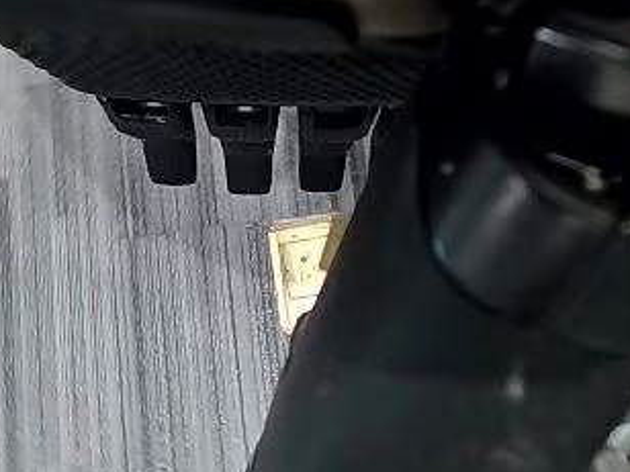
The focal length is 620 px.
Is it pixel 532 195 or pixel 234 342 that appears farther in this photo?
pixel 234 342

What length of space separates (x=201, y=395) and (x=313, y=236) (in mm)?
195

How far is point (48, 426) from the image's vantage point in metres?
0.606

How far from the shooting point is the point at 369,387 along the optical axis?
2.67 inches

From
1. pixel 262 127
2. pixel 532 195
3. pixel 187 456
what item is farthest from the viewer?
pixel 187 456

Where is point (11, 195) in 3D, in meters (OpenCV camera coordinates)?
(-0.331, -0.044, 0.671)

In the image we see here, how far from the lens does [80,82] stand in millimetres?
77

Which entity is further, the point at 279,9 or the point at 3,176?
the point at 3,176

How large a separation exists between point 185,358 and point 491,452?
0.579m

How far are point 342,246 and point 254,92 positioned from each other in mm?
23

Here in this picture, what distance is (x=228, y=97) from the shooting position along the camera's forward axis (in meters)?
0.081

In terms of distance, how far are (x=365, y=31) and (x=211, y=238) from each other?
1.948 feet

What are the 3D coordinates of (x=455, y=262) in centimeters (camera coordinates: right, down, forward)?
(1.2, 0.2, 5.4)

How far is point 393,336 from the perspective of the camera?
0.062 m

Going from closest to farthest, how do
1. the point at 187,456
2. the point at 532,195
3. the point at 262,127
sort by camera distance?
the point at 532,195, the point at 262,127, the point at 187,456

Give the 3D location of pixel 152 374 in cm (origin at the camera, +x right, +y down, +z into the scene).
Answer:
(-16.4, 14.0, 61.2)

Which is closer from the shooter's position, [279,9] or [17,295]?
[279,9]

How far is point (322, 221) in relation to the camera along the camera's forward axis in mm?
635

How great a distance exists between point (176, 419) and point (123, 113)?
53.1 centimetres

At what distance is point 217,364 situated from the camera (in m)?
0.610

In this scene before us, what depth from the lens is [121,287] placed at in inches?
25.05

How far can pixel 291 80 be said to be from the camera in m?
0.071
